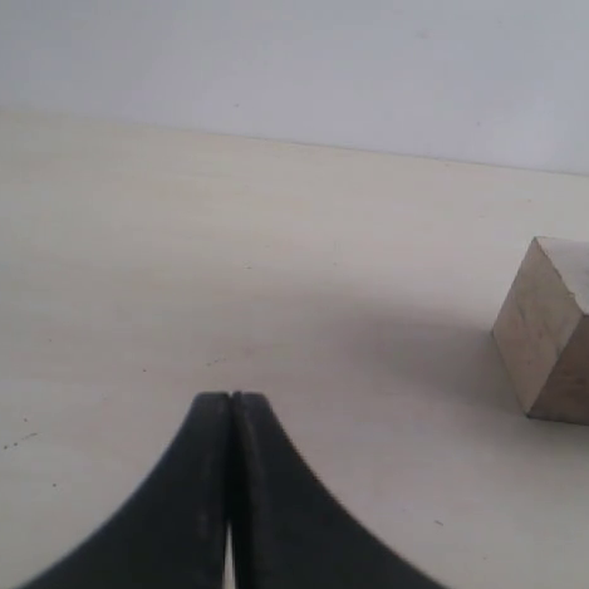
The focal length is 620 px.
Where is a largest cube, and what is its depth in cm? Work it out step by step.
Position in the image: (563, 332)
Endpoints: (563, 240), (563, 421)
Apparent span = 421 − 240 = 181 px
Physical span ≈ 10.4 cm
Distance from the camera = focal length × physical span ÷ apparent span = 620 × 10.4 ÷ 181 = 35.6 cm
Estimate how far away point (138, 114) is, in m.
0.672
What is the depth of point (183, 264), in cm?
46.1
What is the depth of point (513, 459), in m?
0.331
